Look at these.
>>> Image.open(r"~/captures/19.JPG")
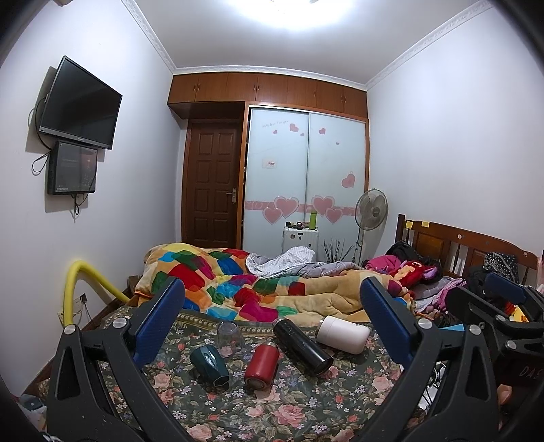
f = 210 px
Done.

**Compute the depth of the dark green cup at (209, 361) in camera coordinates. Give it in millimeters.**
358

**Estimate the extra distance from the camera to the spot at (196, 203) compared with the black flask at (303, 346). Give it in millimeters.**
2445

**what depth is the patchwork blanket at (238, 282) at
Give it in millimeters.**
1020

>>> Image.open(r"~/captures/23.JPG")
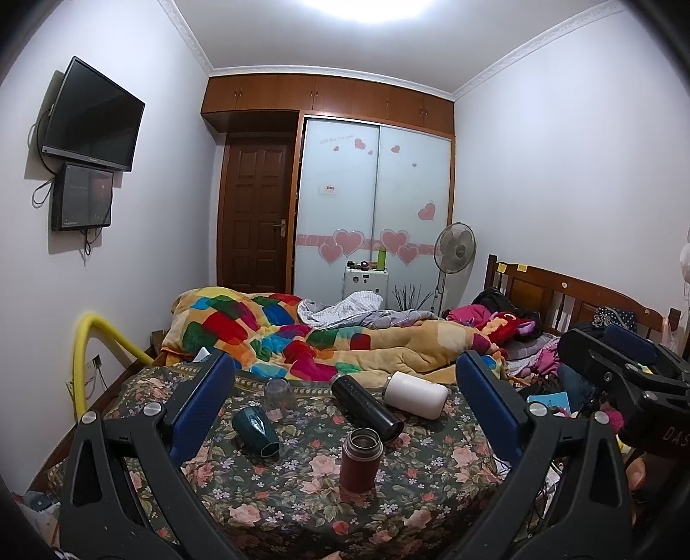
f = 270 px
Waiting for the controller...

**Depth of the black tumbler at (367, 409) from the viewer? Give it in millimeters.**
481

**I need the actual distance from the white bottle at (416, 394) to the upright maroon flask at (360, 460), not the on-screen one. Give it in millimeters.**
244

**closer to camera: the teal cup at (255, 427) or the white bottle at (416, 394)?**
teal cup

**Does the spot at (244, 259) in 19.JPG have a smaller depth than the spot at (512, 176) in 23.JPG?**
Yes

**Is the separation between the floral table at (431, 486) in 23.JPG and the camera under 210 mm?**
No

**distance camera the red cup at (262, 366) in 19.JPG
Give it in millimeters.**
367

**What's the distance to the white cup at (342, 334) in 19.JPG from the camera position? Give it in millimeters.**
454

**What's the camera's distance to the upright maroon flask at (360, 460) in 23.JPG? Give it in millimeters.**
306

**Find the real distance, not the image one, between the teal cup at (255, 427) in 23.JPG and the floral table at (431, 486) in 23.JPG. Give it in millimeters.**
329

